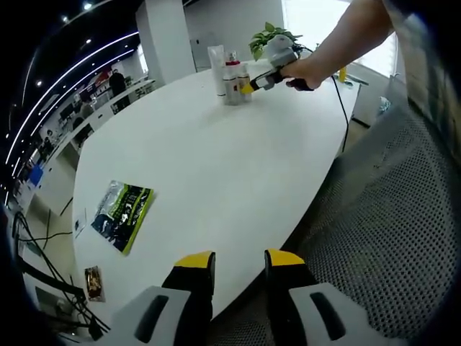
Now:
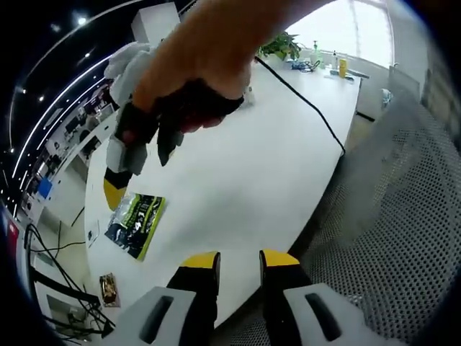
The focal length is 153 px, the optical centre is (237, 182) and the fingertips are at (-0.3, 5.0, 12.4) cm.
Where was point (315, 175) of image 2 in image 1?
[310, 174]
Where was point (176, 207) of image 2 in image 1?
[164, 200]
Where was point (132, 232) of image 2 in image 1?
[119, 224]
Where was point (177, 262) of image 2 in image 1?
[169, 259]
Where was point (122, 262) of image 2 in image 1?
[108, 254]
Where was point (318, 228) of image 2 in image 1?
[310, 224]
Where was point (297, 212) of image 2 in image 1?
[289, 209]
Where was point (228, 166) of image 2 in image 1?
[219, 161]
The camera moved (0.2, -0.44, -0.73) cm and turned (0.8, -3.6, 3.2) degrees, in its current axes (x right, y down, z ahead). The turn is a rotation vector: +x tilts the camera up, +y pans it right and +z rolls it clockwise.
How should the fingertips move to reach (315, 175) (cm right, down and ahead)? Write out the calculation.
Same point in image 1: (310, 174)
Lens distortion: small
Without the rotation = (310, 174) rotated by (-0.8, 3.6, -3.2) degrees = (322, 171)
Disparity in x = 322 - 315 = 7 px, too small to triangulate
Depth ~ 21.2 cm
Right of the camera ~ 11.9 cm
Down from the camera ~ -1.0 cm
Offset = (right, down, depth) - fingertips = (11.9, -1.0, 21.2) - (-0.3, 5.0, 12.4) = (12.2, -6.0, 8.8) cm
Is that point where the fingertips would close? no
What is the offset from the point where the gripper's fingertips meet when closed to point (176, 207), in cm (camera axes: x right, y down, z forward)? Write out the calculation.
Same point in image 1: (164, 200)
Lens distortion: small
Without the rotation = (164, 200) rotated by (-0.8, 3.6, -3.2) degrees = (176, 205)
Disparity in y = 205 - 207 = -2 px, too small to triangulate
Depth ~ 22.8 cm
Right of the camera ~ -9.9 cm
Down from the camera ~ 4.1 cm
Offset = (right, down, depth) - fingertips = (-9.9, 4.1, 22.8) - (-0.3, 5.0, 12.4) = (-9.6, -0.9, 10.4) cm
Is that point where the fingertips would close? no
